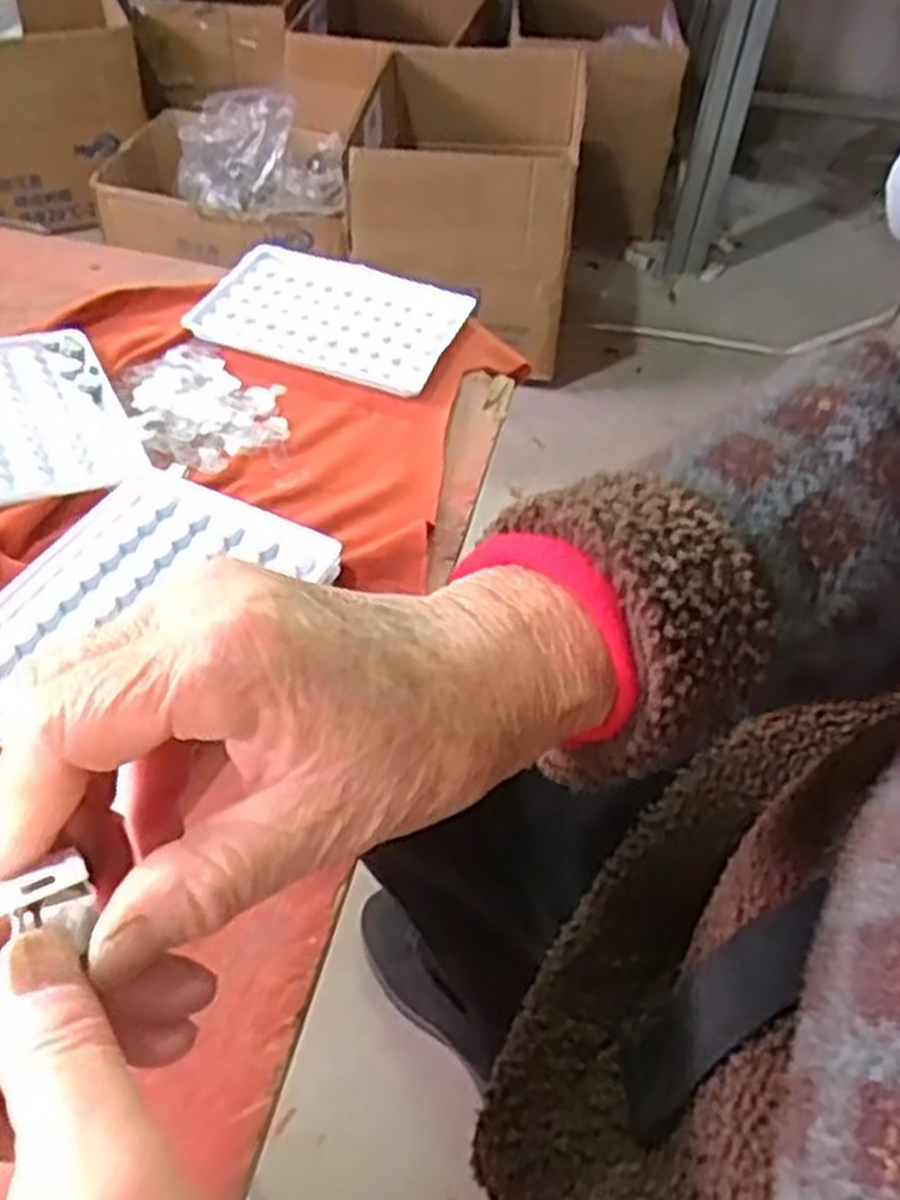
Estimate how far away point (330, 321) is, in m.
0.52
